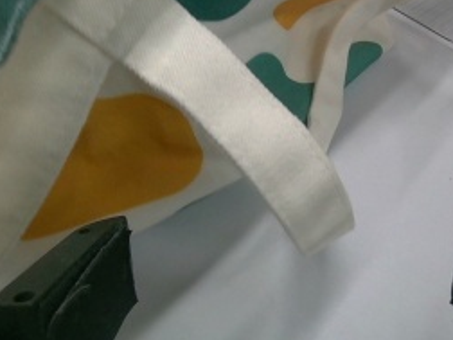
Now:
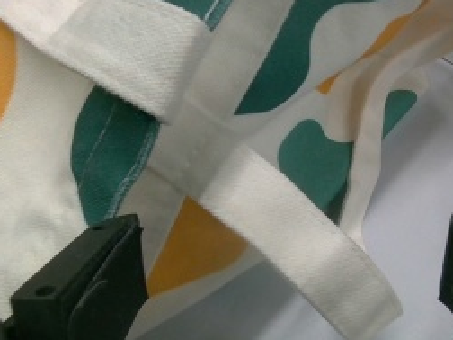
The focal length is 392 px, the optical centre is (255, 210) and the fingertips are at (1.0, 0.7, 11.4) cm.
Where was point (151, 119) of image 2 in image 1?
out of view
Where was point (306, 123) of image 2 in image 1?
[265, 57]
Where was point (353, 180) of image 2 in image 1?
[313, 119]
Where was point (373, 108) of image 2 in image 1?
[335, 51]
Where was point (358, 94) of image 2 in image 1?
[322, 40]
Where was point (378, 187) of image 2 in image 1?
[340, 131]
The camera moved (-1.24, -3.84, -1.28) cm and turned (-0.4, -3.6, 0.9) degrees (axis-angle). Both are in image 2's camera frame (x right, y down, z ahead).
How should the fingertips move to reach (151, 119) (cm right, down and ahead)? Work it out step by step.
Same point in image 1: out of view, so can't triangulate
Depth ~ 10.4 cm
Right of the camera = (x - centre x) * depth / focal length = (151 - 255) * 10.4 / 392 = -2.8 cm
Down from the camera = (y - centre y) * depth / focal length = (119 - 210) * 10.4 / 392 = -2.4 cm
Offset = (right, down, depth) - fingertips = (-2.8, -2.4, 10.4) - (1.0, 0.7, 11.4) = (-3.8, -3.1, -1.0) cm
Would the fingertips close on that exact spot? no
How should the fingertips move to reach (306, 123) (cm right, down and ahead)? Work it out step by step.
Same point in image 1: (265, 57)
Lens distortion: small
Without the rotation = (265, 57) rotated by (0.4, 3.6, -0.9) degrees = (287, 53)
Shift in y = 53 - 123 = -70 px
Pixels from centre = 53 - 210 = -157 px
Depth = (focal length * move down - pixels from centre * move ahead) / shift = (392 * (-3.84) - (-157) * (-1.28)) / (-70) = (-1505.28 - 200.96) / (-70) = -1706.24 / (-70) = 24.4 cm
Right of the camera = (x - centre x) * depth / focal length = (306 - 255) * 24.4 / 392 = 3.2 cm
Down from the camera = (y - centre y) * depth / focal length = (123 - 210) * 24.4 / 392 = -5.4 cm
Offset = (right, down, depth) - fingertips = (3.2, -5.4, 24.4) - (1.0, 0.7, 11.4) = (2.2, -6.1, 13.0) cm
Would the fingertips close on that exact spot? no
